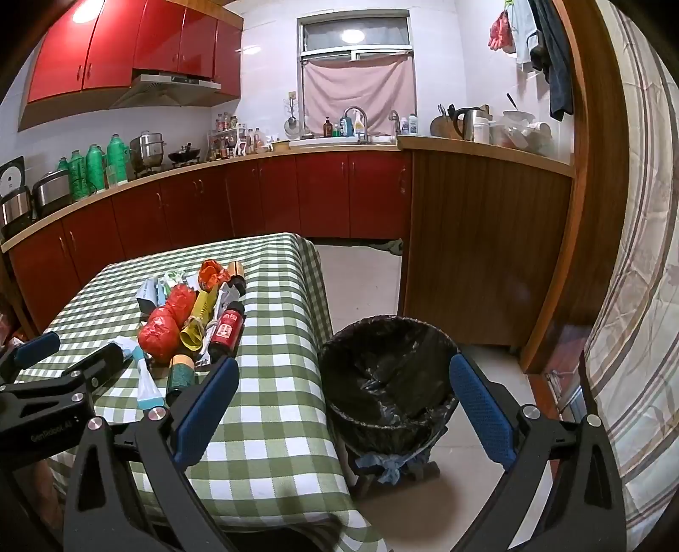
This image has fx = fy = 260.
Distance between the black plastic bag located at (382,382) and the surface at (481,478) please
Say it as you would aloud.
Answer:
four hundred eighty-five millimetres
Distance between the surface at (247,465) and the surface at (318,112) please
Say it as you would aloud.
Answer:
two thousand five hundred ninety-nine millimetres
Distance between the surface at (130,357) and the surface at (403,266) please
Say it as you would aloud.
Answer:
seven hundred seventy-nine millimetres
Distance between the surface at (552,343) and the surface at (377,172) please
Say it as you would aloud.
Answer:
one thousand four hundred eighty-three millimetres
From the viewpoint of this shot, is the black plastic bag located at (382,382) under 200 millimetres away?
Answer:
nope
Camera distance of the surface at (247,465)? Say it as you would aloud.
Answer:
one hundred thirty millimetres
